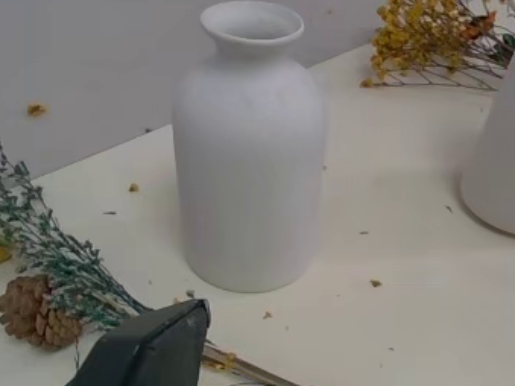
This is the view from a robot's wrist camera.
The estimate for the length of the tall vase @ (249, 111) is one hundred forty-eight millimetres.
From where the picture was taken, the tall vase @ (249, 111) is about two hundred sixty-eight millimetres away.
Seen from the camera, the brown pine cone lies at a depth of two hundred seventy-seven millimetres.
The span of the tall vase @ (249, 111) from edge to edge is seventy-two millimetres.
